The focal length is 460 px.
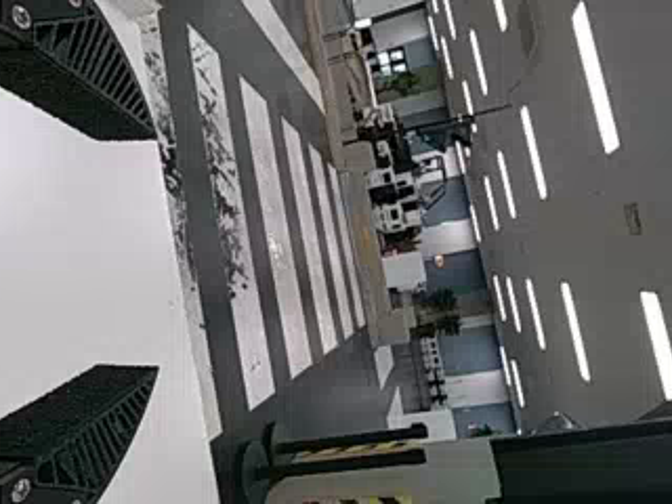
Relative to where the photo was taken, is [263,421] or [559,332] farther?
[559,332]

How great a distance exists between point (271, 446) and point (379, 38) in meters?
14.019

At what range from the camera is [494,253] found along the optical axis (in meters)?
11.578

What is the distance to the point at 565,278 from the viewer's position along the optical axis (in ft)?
19.684

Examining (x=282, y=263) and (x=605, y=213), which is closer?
(x=282, y=263)

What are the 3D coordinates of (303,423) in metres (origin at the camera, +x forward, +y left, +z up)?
(3.243, 0.234, -1.220)

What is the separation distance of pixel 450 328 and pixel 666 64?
38.997 feet

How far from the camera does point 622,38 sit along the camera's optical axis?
331.4 cm

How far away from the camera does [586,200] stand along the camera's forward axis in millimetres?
4699

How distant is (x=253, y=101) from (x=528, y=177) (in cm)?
480.1

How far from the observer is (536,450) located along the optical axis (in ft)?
4.676

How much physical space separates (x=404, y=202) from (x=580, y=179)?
5231mm

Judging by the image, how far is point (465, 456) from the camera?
2542mm

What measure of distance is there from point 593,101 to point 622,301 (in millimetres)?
1824

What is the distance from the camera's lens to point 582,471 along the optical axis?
1365 mm

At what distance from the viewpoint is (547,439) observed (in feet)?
4.693

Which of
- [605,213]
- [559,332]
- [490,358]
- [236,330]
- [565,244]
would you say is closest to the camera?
[236,330]

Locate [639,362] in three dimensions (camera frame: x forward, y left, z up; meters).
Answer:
(4.207, -2.739, -0.998)

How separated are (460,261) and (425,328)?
2353 millimetres

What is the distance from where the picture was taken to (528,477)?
4.583 ft

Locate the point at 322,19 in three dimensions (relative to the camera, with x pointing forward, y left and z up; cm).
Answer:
(724.8, 22.3, 371.7)

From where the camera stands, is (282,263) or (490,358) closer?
(282,263)

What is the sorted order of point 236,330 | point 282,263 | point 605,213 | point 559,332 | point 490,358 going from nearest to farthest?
point 236,330
point 282,263
point 605,213
point 559,332
point 490,358
